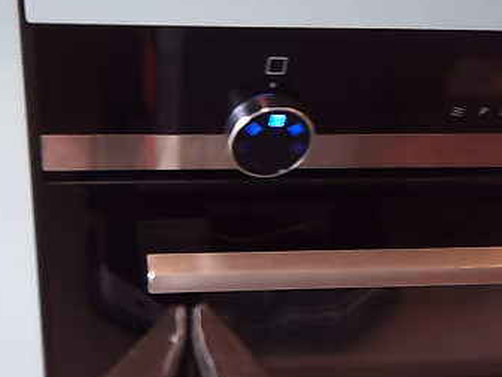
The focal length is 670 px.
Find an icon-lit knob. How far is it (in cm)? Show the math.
Pixel: (271, 140)
Edge pixels: (230, 154), (306, 116)
Apparent size = sqrt((306 - 230)^2 + (154 - 116)^2) = 85 px
Physical size: about 4.4 cm
Depth = focal length * physical size / apparent size = 670 * 4.4 / 85 = 34.7 cm
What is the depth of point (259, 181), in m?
0.385
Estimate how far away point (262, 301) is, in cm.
44.0
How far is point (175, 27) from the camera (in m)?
0.314
